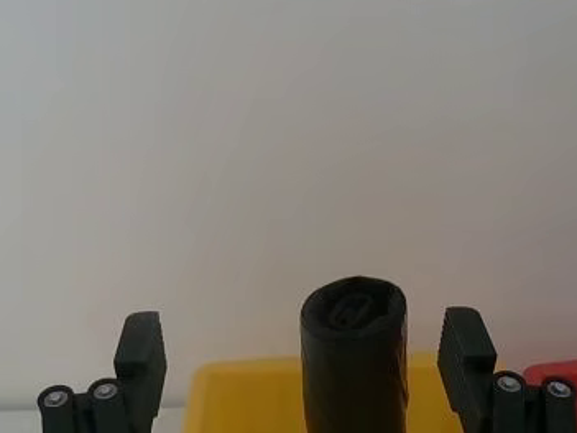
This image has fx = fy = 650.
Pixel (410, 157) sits 41.5 centimetres from the camera.
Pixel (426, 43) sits 38.9 centimetres from the camera.
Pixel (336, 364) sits 24.6 centimetres from the camera.
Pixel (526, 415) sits 14.5 centimetres from the camera.
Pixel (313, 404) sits 25.9 centimetres from the camera.
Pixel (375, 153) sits 41.5 centimetres from the camera.
